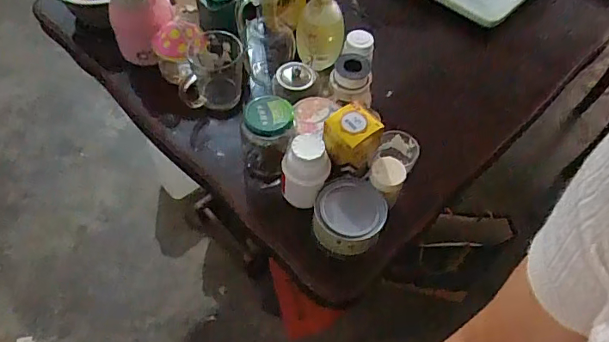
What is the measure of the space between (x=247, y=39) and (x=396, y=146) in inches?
11.64

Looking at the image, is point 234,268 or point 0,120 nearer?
point 234,268

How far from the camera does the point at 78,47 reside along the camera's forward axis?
0.886 m

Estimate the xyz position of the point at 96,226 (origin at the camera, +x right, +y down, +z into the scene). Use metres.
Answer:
(-0.656, 0.175, 1.523)

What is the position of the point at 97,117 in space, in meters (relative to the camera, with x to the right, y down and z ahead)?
(-0.729, -0.189, 1.698)

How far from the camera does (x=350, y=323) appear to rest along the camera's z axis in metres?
1.392

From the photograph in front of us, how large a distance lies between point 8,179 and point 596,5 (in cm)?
164.0

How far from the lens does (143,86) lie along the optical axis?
2.905 feet

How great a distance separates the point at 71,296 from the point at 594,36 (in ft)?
4.979

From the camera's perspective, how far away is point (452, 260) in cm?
124.2

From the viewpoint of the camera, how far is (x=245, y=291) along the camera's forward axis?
1.425 meters

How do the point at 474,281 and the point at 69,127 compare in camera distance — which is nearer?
the point at 474,281

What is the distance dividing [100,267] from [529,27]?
4.347 feet

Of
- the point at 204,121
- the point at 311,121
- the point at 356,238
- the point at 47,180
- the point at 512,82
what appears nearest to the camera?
the point at 356,238

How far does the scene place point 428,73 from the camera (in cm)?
93.5

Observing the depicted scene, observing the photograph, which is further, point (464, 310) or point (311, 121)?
point (464, 310)

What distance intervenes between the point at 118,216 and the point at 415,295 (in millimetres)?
952

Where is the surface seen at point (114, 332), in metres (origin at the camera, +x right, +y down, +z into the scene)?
(-0.527, 0.449, 1.341)

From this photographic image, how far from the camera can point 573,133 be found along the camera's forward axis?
1644 millimetres

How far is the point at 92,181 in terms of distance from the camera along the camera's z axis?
5.121 ft

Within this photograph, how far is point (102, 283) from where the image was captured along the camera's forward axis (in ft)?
4.742

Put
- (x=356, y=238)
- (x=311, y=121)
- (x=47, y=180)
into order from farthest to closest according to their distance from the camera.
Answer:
(x=47, y=180) → (x=311, y=121) → (x=356, y=238)

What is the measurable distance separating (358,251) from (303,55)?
1.157ft
